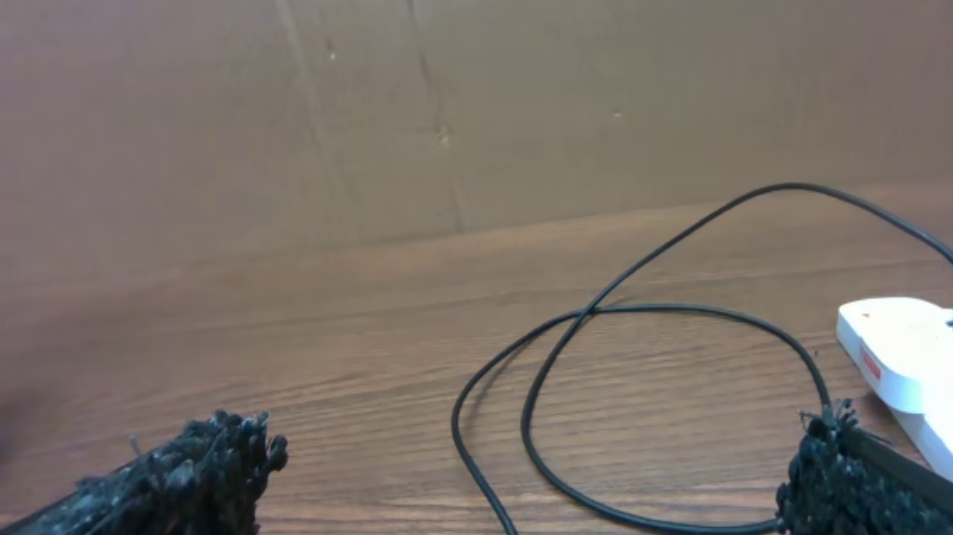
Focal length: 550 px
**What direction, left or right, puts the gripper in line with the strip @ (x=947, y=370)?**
The lateral correction needed for the strip @ (x=947, y=370) is to the right.

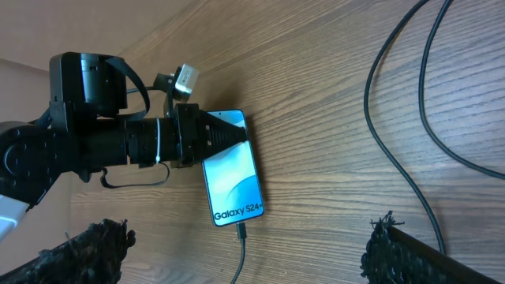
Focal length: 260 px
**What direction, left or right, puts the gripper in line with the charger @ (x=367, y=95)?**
The lateral correction needed for the charger @ (x=367, y=95) is to the right.

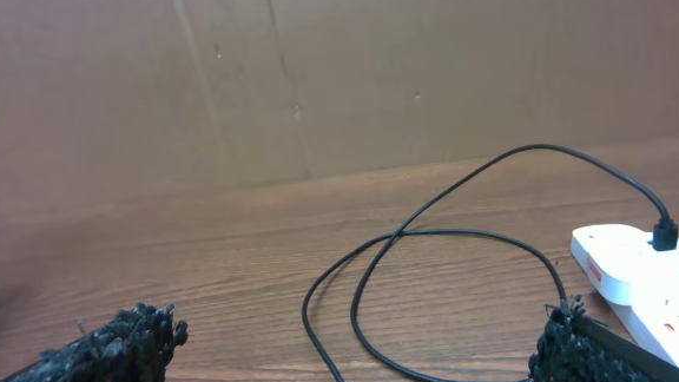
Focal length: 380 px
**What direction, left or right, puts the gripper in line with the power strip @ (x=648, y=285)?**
The lateral correction needed for the power strip @ (x=648, y=285) is to the right.

